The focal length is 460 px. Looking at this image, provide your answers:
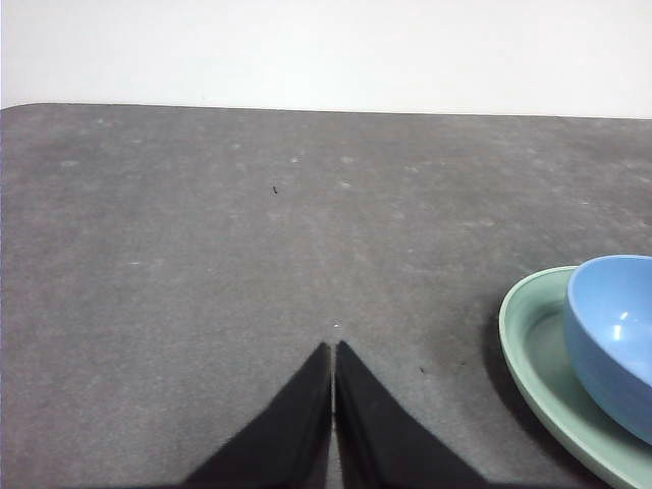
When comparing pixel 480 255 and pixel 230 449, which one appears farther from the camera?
pixel 480 255

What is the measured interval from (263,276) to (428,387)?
14.6 centimetres

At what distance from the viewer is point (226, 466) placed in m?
0.071

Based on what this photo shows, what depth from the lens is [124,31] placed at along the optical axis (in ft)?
2.023

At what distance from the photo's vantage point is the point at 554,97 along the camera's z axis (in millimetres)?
779

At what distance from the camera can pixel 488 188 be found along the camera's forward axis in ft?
1.709

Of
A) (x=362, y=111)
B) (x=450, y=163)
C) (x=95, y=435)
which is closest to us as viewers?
(x=95, y=435)

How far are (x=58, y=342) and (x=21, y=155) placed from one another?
31.4cm

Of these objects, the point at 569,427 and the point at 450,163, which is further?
the point at 450,163

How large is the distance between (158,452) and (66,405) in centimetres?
5.9

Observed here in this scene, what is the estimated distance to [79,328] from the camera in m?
0.288

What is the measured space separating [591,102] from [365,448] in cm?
88.7

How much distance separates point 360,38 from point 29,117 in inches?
17.88

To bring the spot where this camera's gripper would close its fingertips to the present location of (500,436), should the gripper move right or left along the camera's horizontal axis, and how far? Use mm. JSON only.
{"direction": "right", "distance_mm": 87}

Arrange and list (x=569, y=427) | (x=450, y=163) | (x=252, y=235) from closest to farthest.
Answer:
(x=569, y=427)
(x=252, y=235)
(x=450, y=163)

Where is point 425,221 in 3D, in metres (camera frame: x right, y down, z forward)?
(0.088, -0.023, 0.442)

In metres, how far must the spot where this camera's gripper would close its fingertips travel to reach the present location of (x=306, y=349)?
0.169

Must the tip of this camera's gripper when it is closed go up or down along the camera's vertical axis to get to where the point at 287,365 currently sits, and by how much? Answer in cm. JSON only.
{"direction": "down", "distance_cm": 4.2}

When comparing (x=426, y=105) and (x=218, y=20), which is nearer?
(x=218, y=20)

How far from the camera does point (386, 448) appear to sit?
74mm

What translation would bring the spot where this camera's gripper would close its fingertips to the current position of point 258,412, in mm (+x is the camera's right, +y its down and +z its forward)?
(-41, 59, 124)

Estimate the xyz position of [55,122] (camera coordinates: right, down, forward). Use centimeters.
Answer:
(-34.6, -15.3, 57.9)

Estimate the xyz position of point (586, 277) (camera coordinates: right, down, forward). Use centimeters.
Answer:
(15.2, 2.0, 28.1)

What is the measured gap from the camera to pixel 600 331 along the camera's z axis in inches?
11.40

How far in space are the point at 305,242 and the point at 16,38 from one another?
0.513 m

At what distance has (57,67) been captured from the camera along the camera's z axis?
627mm

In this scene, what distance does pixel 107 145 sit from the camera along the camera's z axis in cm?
53.4
